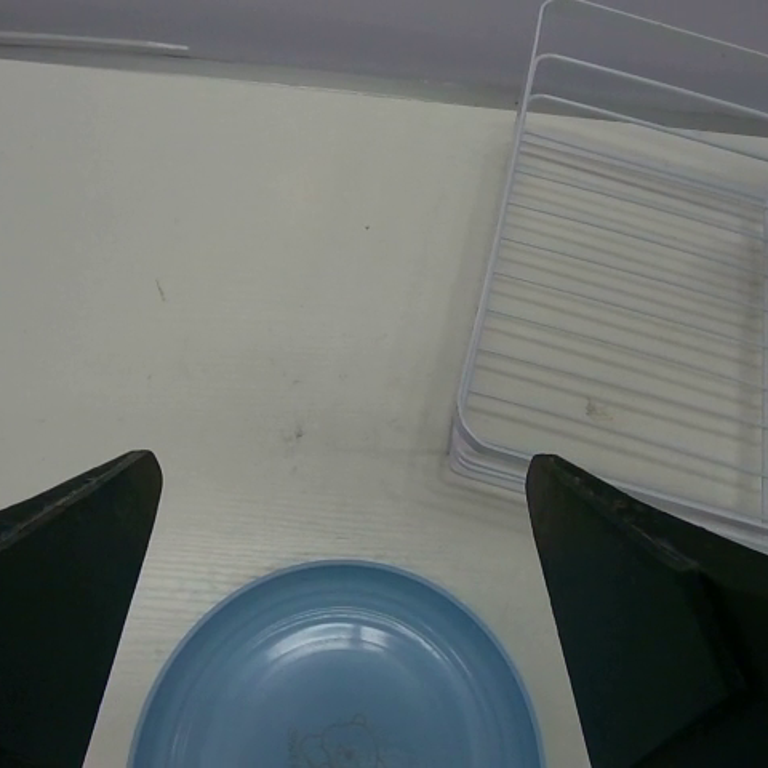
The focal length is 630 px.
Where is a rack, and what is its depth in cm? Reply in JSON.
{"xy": [680, 328], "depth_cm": 43.7}
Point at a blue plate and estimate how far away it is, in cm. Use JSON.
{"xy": [332, 664], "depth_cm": 32.6}
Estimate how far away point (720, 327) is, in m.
0.442
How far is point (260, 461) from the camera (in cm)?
36.9
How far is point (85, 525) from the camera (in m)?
0.113
